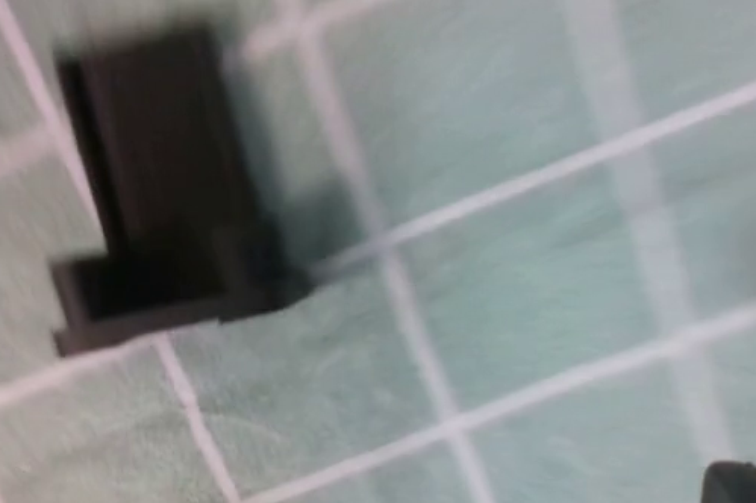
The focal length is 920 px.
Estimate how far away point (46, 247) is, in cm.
18.2
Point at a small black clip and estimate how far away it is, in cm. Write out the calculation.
Pixel: (164, 182)
Opposite edges: (121, 36), (184, 325)
Span in the image = √((184 - 121)² + (325 - 36)²) = 296 px
Physical span ≈ 5.1 cm
Depth = focal length × physical span / span in the image = 920 × 5.1 / 296 = 15.9 cm
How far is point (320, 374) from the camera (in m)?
0.187
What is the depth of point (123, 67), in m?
0.158
